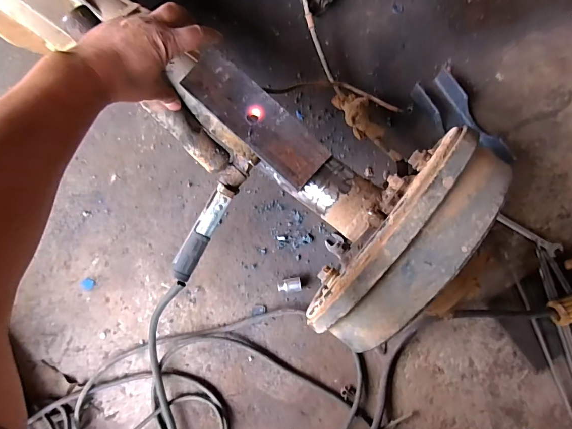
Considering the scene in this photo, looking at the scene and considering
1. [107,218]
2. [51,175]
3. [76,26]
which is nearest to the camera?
[51,175]

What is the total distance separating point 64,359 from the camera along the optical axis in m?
0.624

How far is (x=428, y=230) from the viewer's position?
328 mm

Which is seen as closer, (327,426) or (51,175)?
(51,175)

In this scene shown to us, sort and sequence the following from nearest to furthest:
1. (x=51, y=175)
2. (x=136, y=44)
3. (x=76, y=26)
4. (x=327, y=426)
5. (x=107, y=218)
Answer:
(x=51, y=175), (x=136, y=44), (x=76, y=26), (x=327, y=426), (x=107, y=218)

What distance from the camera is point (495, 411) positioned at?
0.569 metres

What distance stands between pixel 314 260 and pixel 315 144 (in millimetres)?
263

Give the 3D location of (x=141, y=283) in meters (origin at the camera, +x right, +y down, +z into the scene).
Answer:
(-0.259, 0.123, 0.636)

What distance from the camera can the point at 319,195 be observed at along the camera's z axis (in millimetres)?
464

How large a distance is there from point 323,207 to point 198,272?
0.289 metres

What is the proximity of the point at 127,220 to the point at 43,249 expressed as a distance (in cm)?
16.7

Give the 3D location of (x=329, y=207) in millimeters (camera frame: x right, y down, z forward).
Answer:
(56, -9, 462)

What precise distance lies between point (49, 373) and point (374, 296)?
600mm

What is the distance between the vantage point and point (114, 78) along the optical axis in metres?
0.342

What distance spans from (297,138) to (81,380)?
0.559 m

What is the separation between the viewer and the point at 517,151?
629 millimetres

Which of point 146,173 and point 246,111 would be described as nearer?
point 246,111

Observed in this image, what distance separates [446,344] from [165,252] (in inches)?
19.98

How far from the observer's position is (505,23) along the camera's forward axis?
67.2 cm

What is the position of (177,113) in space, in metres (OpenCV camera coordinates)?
(-0.149, -0.138, 0.485)

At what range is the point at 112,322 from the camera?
628 mm

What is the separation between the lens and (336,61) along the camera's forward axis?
68.0 cm

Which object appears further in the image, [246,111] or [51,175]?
[246,111]
